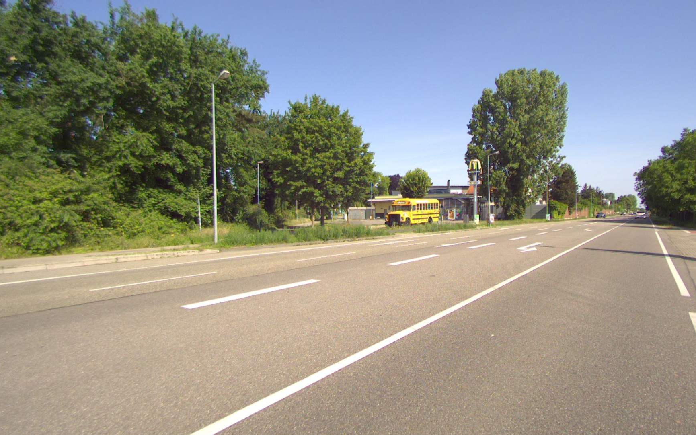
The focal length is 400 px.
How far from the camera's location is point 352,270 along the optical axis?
9.01 meters

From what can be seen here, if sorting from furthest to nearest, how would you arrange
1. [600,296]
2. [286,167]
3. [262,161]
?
[262,161], [286,167], [600,296]

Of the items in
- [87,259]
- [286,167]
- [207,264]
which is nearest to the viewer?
[207,264]

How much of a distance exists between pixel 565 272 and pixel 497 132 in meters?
74.6

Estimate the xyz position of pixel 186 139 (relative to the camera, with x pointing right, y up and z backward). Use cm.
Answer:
(-1166, 543, -2886)

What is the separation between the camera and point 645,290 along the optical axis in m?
7.19

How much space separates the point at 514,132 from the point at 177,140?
54.9 m

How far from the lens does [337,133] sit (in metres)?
28.1

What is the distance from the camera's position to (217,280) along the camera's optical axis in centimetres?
830

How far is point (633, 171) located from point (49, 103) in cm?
6276

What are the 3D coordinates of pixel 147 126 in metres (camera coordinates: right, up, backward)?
(-12.65, 5.52, -25.19)

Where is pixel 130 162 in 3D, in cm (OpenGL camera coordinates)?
(-1250, 306, -2303)

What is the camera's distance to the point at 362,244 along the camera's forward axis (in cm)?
1724

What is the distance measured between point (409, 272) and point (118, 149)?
67.6 ft

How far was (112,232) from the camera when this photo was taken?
60.9 feet

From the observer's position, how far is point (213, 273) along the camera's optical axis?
30.7ft

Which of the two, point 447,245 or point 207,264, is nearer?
point 207,264

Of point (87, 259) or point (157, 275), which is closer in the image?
point (157, 275)

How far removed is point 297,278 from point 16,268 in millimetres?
9405

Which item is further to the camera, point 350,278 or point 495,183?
point 495,183

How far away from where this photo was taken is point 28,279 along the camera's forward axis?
30.8 feet

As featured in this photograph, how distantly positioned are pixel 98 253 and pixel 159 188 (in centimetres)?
1298

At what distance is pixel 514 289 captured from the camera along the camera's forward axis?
23.9ft
